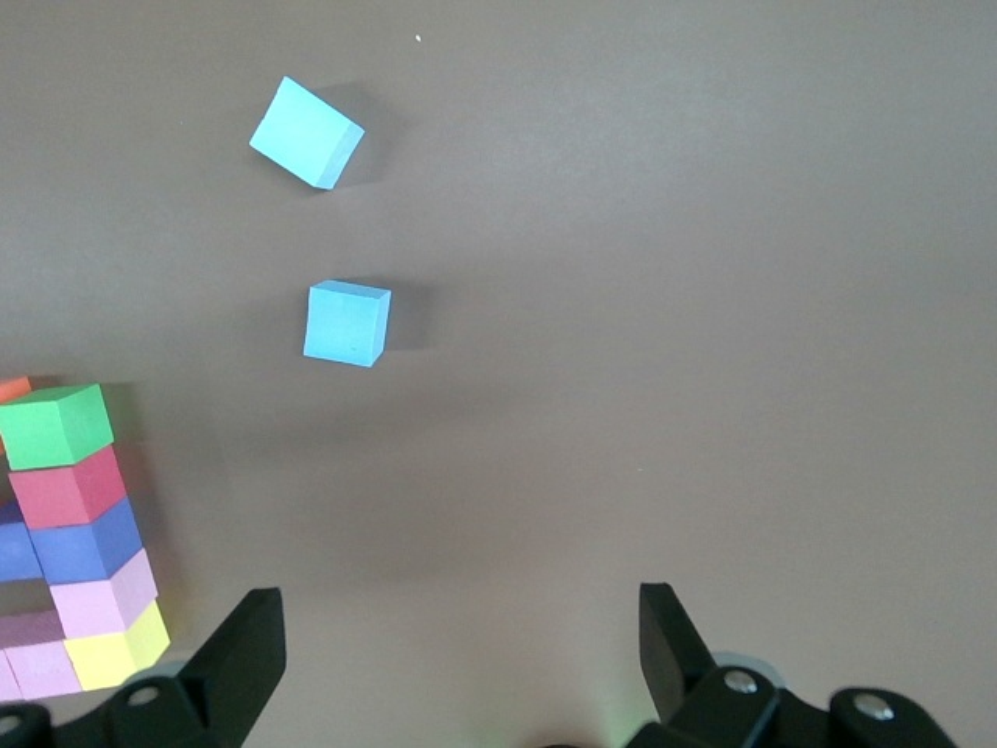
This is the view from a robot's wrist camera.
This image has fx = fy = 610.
For alignment with the light blue block near (302, 133), is a left correction of the hand required? Answer yes or no. yes
Vertically, in the gripper's view, how far is the light blue block near (302, 133) from the jaws' center line? up: 21.5 cm
What advance is still needed to bring the fingertips level with the light blue block near (302, 133)? 33.9 cm
